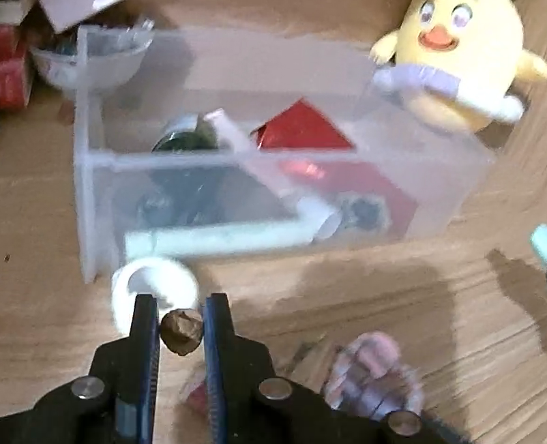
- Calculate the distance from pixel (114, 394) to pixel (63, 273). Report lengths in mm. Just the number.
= 146
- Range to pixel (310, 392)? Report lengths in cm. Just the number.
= 8.0
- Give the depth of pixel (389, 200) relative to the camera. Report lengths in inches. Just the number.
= 9.6
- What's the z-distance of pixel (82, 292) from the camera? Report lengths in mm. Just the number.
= 192
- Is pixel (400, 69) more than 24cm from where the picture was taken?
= yes
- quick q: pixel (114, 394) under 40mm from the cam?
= no
